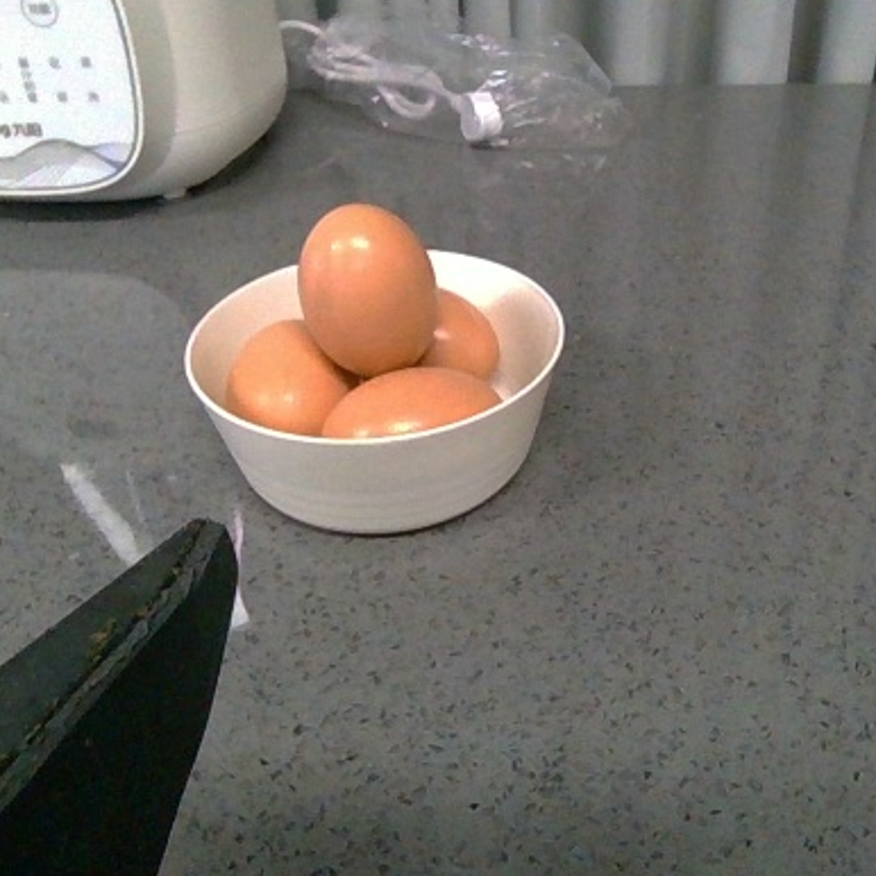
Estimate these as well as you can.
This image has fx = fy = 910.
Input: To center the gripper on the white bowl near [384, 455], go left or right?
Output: left
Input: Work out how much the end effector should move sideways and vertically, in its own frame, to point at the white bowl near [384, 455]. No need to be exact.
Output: 4 centimeters to the left, 8 centimeters down
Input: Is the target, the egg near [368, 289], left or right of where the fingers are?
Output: left
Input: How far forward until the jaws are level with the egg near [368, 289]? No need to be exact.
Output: ~16 centimeters
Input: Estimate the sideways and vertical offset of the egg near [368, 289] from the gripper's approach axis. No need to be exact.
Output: 5 centimeters to the left, 5 centimeters down
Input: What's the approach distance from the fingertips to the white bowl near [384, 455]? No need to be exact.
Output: ~12 centimeters
